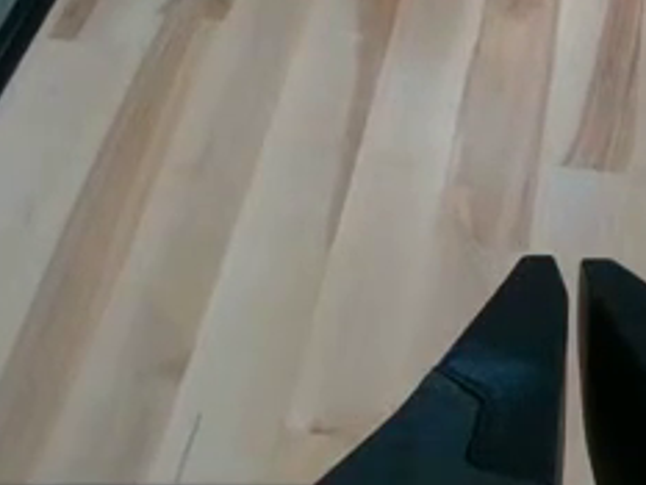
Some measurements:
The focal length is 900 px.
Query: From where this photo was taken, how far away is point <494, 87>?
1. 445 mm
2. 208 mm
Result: 1
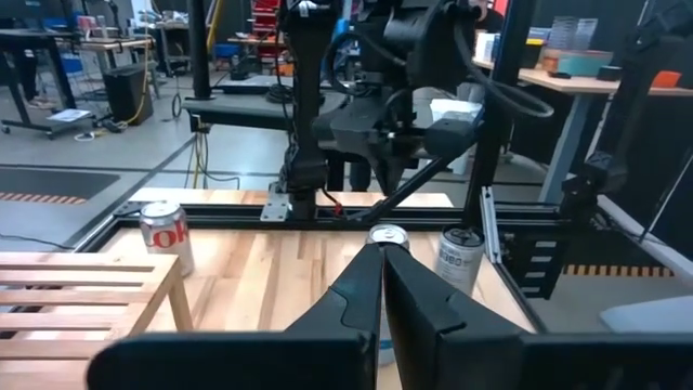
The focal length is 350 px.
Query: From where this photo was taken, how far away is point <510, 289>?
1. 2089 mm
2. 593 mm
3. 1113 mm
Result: 2
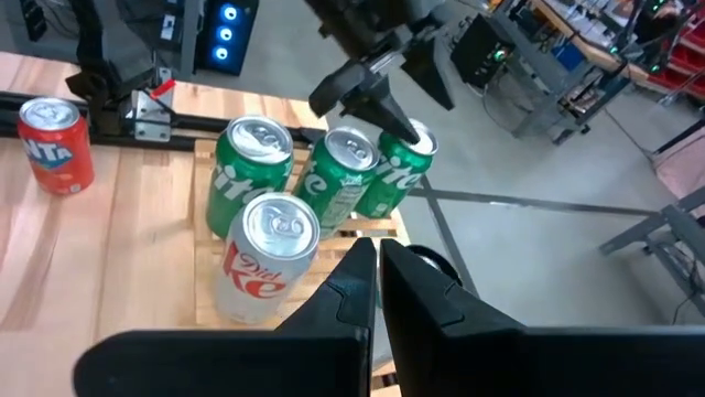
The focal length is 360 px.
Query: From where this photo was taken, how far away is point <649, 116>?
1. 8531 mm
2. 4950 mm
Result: 2
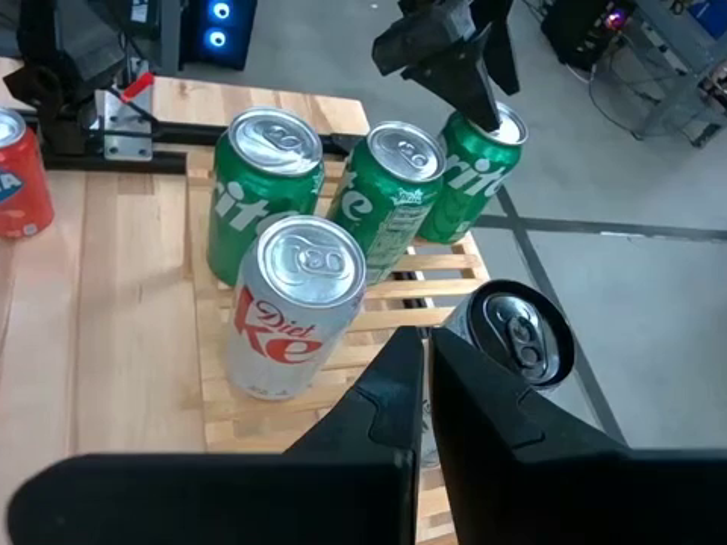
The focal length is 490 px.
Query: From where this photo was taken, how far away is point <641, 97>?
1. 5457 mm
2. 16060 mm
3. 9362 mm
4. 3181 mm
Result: 4
